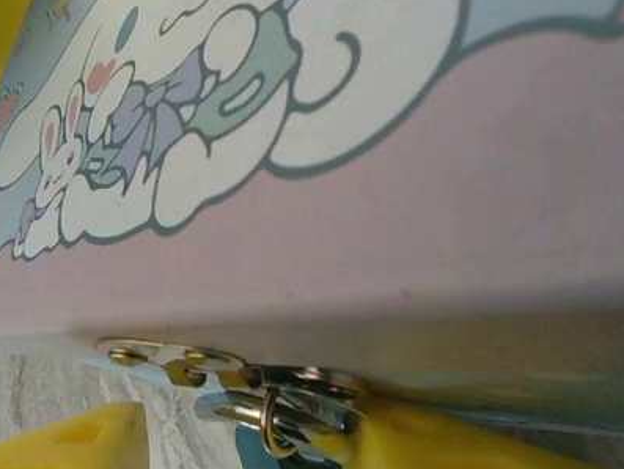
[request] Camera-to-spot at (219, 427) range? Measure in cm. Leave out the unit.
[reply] 15.3
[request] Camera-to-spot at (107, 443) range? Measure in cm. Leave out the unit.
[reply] 7.6
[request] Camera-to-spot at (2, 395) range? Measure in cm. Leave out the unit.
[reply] 25.7
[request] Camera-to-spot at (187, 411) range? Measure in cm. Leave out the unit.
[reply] 16.4
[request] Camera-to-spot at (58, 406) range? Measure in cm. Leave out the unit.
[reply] 21.7
